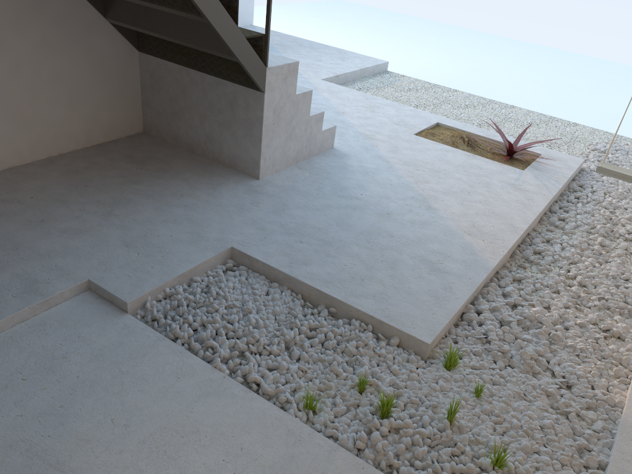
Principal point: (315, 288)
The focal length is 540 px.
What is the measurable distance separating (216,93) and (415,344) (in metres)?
2.18

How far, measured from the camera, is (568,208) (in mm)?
4150

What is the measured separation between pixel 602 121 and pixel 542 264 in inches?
271

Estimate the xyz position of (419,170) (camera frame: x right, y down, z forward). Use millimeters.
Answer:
(800, -907, 4192)

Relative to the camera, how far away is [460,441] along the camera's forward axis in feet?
6.89

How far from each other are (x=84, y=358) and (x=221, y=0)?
6.69 feet

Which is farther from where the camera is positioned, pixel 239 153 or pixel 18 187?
pixel 239 153

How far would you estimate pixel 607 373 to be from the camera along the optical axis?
2.64 metres

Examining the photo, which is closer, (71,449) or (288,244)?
(71,449)

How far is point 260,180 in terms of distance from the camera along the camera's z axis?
370 cm

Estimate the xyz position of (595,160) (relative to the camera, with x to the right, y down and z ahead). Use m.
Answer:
(2.63, -1.21, 5.13)

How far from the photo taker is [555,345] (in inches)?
107

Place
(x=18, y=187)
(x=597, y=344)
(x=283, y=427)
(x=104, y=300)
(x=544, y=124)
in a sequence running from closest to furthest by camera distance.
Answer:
(x=283, y=427), (x=104, y=300), (x=597, y=344), (x=18, y=187), (x=544, y=124)

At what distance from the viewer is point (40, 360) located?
220 cm

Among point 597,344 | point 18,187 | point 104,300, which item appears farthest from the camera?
point 18,187

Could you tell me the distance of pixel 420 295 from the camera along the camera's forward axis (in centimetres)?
280

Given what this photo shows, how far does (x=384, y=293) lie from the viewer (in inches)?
109

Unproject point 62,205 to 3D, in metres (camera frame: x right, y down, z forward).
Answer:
(-1.45, -0.48, 3.11)

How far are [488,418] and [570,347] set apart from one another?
2.49ft

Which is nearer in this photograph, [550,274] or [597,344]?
[597,344]

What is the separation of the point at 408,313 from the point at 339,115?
2.99m

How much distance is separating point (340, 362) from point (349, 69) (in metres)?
5.14

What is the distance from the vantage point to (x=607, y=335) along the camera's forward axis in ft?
9.41
